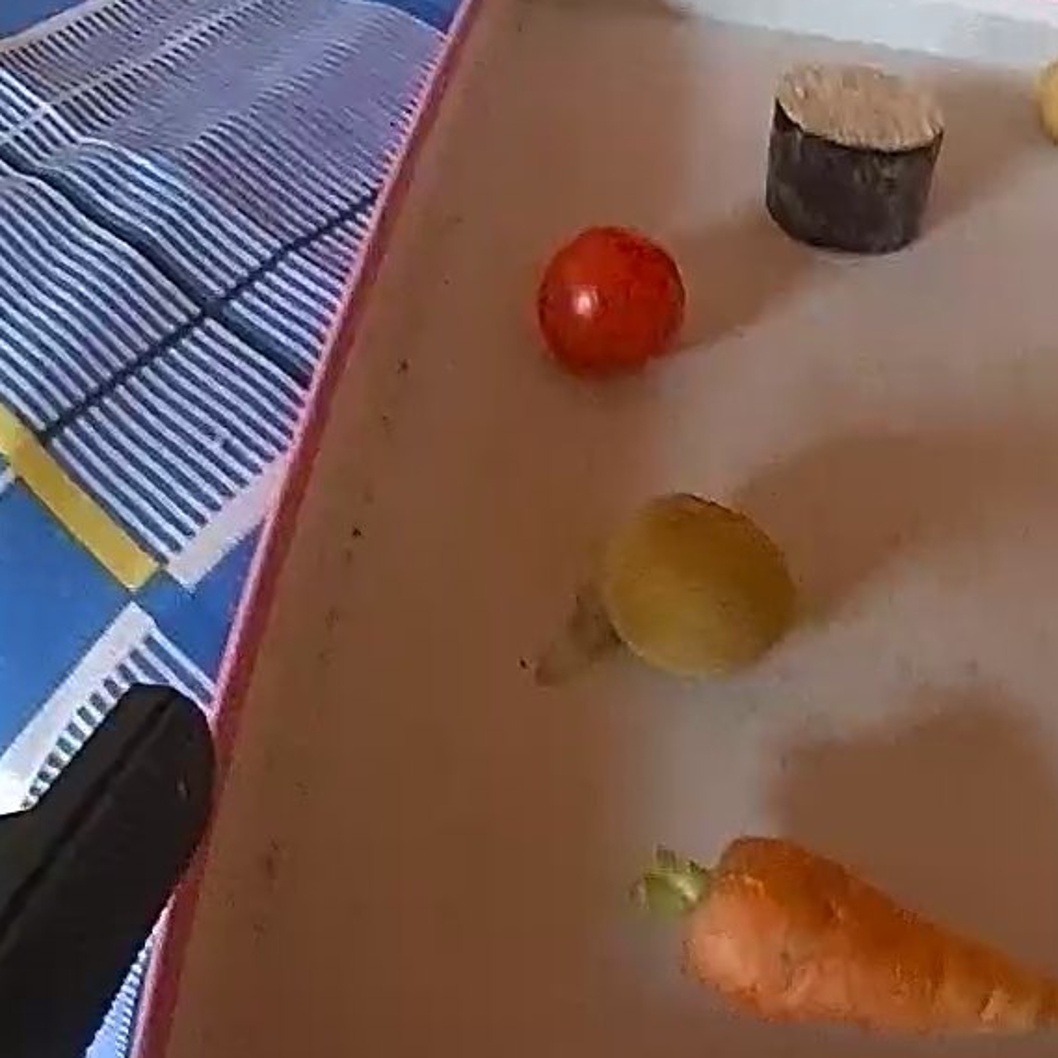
(1) Which of the carrot or the red tomato seen at <612, 285> would a ball rolled straight from the camera at constant speed take longer to hit, if aimed at each in turn?
Solution: the red tomato
(2) If depth is the z coordinate along the optical axis, pointing away from the lens, is the depth of the carrot higher than that of the red tomato seen at <612, 285>?
Solution: no
(3) Pulling a string tight with the red tomato seen at <612, 285> as the anchor and the carrot as the far end, which way does it stretch in the image, right or left?
Solution: right
(4) If the image were flipped vertically, which would be further left, the red tomato seen at <612, 285> or the carrot?
Solution: the red tomato
